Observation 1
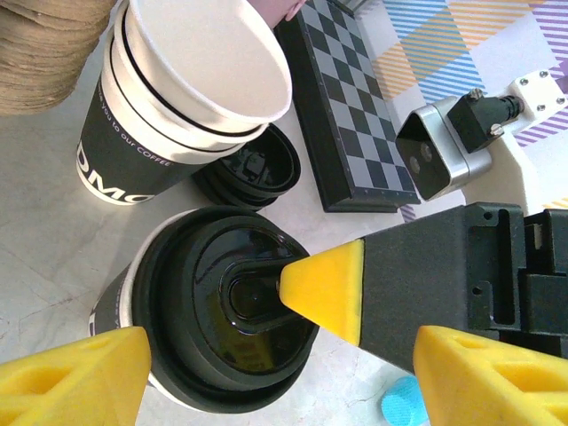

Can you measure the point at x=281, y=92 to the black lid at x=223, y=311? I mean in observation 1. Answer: 4.6 inches
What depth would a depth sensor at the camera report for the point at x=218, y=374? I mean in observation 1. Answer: 5.0 inches
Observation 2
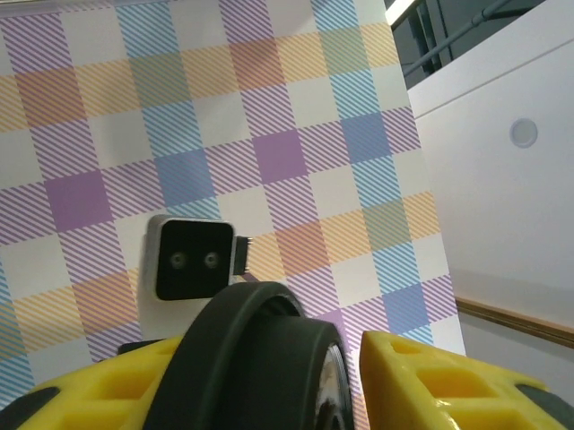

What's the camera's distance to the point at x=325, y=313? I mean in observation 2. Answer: 26.4 inches
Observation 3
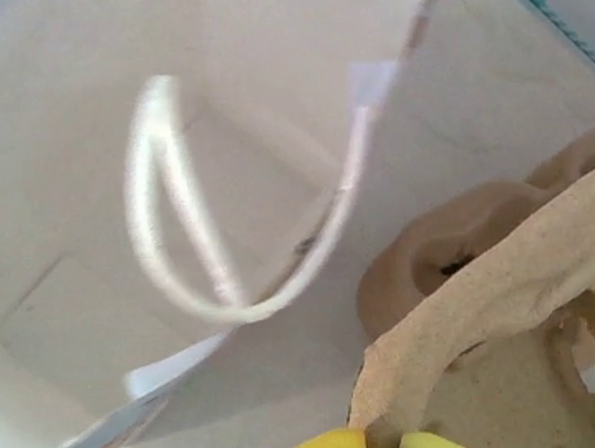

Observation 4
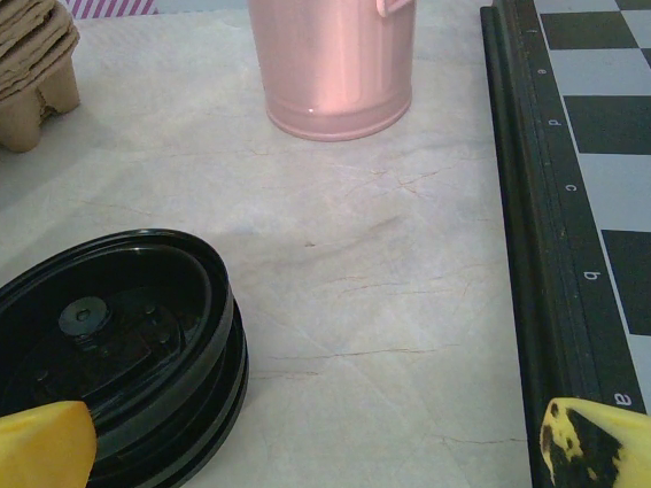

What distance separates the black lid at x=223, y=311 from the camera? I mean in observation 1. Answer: 5.4 inches
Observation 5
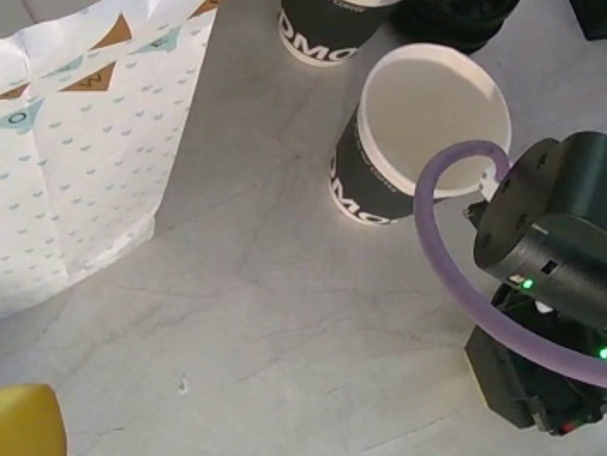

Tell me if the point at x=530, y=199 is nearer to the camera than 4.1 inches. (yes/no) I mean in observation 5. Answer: No
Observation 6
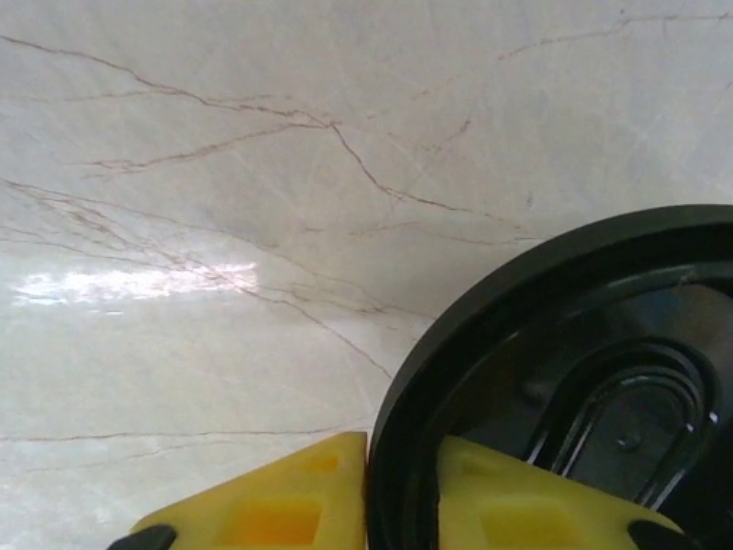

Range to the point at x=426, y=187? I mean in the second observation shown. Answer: 28.0 inches
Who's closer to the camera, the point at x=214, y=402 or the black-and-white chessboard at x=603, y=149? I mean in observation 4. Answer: The point at x=214, y=402
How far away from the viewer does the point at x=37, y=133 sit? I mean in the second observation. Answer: 22.3 inches
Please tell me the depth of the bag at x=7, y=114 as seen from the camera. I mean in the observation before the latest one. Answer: 7.2 inches
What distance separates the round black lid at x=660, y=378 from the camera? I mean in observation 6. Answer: 3.7 inches
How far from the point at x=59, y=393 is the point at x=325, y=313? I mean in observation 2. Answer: 25.2 inches
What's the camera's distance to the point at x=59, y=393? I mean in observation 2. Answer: 2.4 inches
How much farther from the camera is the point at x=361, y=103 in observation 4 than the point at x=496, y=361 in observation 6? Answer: 6.7 inches
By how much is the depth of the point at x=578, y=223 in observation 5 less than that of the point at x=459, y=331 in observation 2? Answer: 20.3 inches
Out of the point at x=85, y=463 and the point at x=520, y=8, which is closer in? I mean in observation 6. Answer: The point at x=520, y=8
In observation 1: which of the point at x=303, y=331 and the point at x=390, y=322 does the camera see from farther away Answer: The point at x=303, y=331
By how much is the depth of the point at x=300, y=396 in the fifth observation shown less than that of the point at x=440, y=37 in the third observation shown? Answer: 4.5 inches
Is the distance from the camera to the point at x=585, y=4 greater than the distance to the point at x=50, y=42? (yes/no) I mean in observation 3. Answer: Yes
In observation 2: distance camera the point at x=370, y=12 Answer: 27.6 inches
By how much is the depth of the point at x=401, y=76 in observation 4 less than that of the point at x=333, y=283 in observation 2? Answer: 16.7 inches
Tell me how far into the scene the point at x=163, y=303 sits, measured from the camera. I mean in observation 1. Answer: 5.1 inches
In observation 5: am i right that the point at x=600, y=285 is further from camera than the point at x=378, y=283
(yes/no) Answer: No
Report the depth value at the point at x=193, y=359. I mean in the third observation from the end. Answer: 4.5 inches
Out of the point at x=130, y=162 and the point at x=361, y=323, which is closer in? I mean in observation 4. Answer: The point at x=361, y=323
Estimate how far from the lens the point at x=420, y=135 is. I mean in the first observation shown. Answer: 7.1 inches
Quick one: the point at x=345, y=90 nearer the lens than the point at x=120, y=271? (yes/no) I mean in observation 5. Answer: No
